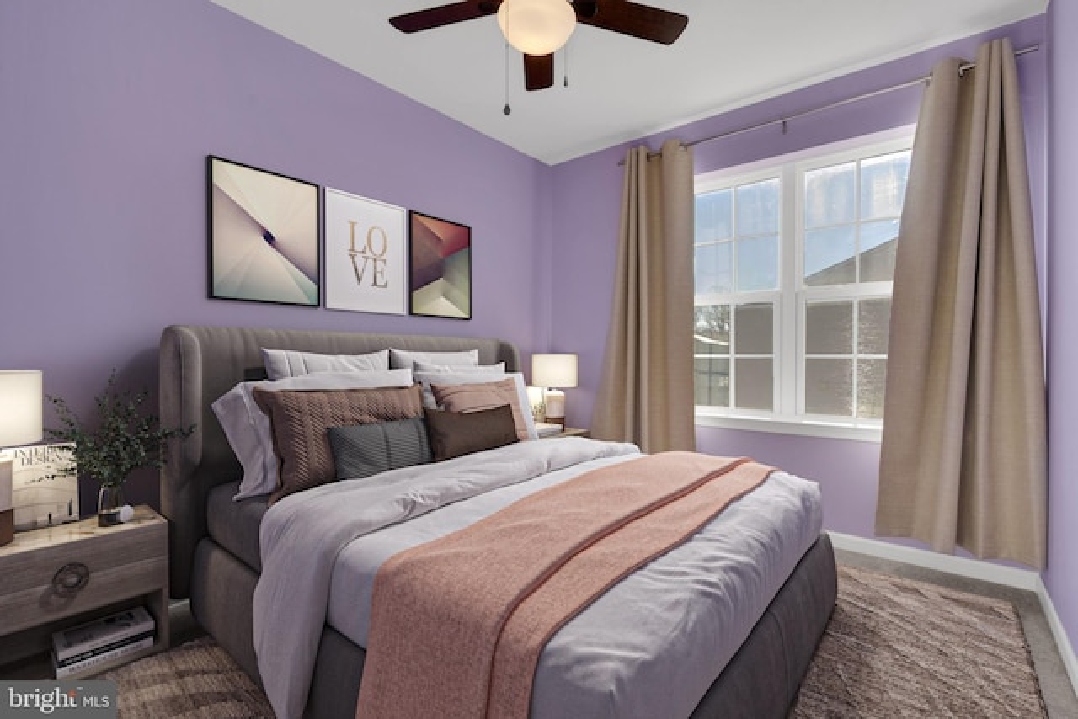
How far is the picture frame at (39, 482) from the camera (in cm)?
182.8
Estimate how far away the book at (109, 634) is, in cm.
183.5
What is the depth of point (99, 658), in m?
1.78
